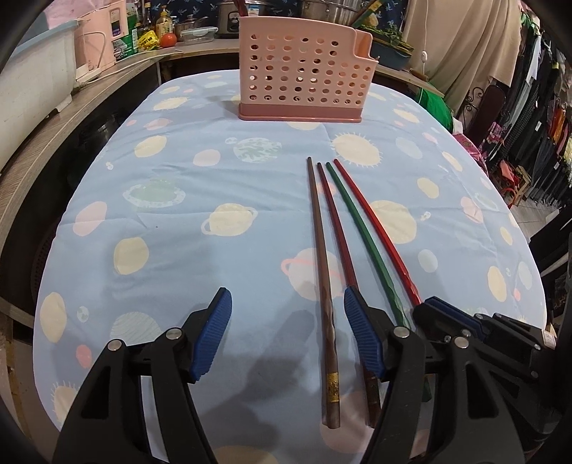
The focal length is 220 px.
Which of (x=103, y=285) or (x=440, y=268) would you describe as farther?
(x=440, y=268)

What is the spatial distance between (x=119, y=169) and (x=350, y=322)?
0.274 metres

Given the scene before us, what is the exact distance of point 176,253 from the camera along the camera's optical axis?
150mm

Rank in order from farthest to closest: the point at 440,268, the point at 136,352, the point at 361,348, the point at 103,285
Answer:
the point at 440,268 → the point at 103,285 → the point at 361,348 → the point at 136,352

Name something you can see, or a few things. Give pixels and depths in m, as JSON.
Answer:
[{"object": "dark red chopstick", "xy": [339, 231], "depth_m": 0.174}, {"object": "brown chopstick", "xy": [322, 269], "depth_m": 0.155}, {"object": "smooth blue cloth", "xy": [178, 221], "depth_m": 0.166}, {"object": "green chopstick", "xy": [361, 228], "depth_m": 0.178}, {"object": "pink plastic holder", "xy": [304, 71], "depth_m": 0.217}]

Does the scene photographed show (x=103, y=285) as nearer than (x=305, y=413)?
No

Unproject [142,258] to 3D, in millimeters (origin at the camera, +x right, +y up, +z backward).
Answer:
(-112, -21, -143)

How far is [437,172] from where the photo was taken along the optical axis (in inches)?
9.82

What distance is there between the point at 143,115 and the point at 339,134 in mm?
315

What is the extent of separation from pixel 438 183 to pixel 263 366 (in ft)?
0.941

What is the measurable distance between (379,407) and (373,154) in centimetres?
26.3

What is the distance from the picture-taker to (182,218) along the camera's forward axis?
16.8 centimetres

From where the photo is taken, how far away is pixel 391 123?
31.2 cm

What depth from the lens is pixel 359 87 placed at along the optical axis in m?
0.247

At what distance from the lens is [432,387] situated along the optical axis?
0.106 m

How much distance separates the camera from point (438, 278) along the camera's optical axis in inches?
6.27

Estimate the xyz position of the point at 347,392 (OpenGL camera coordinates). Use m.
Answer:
(0.039, -0.102, -0.108)

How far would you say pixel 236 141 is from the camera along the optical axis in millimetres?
233
